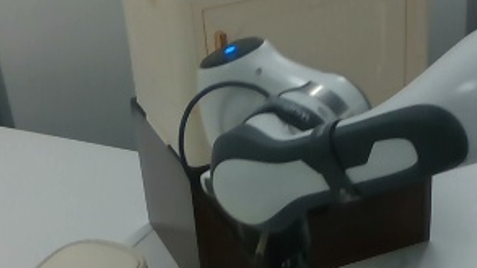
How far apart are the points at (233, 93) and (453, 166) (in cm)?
25.8
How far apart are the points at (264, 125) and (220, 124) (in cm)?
10.3
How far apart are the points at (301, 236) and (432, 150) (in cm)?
31.1
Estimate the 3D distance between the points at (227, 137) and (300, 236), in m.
0.212
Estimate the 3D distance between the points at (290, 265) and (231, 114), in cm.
20.5
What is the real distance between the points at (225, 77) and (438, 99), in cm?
25.6
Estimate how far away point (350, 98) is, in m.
0.918
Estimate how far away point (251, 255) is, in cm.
106.6
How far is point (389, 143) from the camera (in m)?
0.772
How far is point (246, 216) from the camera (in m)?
0.882
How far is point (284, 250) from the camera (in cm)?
104.8
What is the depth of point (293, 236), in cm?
104.3
